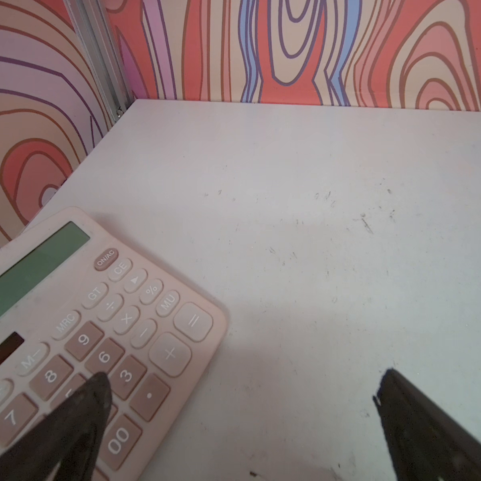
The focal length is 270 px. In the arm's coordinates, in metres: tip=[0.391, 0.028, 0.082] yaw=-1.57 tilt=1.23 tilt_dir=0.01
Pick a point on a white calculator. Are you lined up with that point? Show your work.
White calculator: pixel (55, 317)
Going straight down, the gripper lands at: (244, 434)
Error right in the image ≈ -0.115 m
Error up in the image ≈ 0.053 m
Image right, in the arm's axes = (cos(yaw), sin(yaw)) = (cos(-1.57), sin(-1.57)) = (0.001, -1.000)
Image up, in the arm's axes = (-sin(yaw), cos(yaw)) = (1.000, 0.001)
Move = error right × image right + error up × image up = -0.115 × (0.001, -1.000) + 0.053 × (1.000, 0.001) = (0.053, 0.115) m
Target = tip + move = (0.391, 0.028) + (0.053, 0.115) = (0.444, 0.143) m
Distance to move = √(0.053² + 0.115²) = 0.127 m
Lined up (within 0.02 m)? 0.127 ≥ 0.02, so no
